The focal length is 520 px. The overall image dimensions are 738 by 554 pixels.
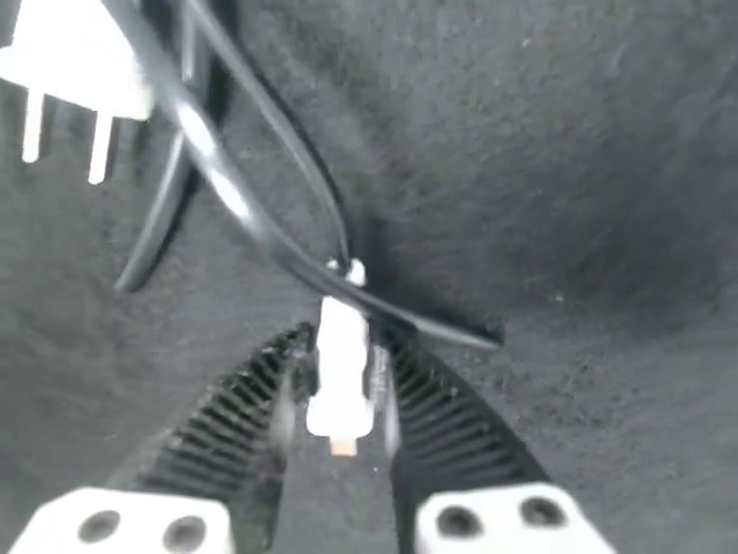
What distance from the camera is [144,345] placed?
0.132m

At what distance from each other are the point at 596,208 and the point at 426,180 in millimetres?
36

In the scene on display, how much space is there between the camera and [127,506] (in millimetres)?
75

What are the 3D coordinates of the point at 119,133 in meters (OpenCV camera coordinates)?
(-0.049, -0.027, 0.105)

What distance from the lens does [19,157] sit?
10.8cm

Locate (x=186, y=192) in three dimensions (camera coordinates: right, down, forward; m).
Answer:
(-0.037, -0.016, 0.111)

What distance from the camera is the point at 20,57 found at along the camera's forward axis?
8.7 centimetres

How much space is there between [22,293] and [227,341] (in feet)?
0.161

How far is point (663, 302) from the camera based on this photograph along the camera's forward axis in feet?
0.395

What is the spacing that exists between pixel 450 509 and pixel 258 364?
0.051 m

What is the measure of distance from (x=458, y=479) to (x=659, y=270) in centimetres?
6.8

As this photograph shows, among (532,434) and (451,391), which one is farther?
(532,434)

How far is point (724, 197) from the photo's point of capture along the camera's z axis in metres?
0.107

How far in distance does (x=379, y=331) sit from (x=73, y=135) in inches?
2.99

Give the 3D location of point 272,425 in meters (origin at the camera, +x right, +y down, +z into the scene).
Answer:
(-0.017, 0.029, 0.097)

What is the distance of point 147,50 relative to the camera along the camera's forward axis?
7.9cm

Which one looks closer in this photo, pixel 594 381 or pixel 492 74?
pixel 492 74

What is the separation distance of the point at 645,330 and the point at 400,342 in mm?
58

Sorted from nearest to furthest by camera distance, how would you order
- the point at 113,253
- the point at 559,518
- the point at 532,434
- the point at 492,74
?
the point at 559,518 → the point at 492,74 → the point at 113,253 → the point at 532,434

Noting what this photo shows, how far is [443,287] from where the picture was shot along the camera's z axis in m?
0.120

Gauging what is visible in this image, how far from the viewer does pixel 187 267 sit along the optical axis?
0.393 feet

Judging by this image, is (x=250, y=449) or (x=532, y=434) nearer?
(x=250, y=449)

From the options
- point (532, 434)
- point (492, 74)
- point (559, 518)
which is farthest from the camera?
point (532, 434)
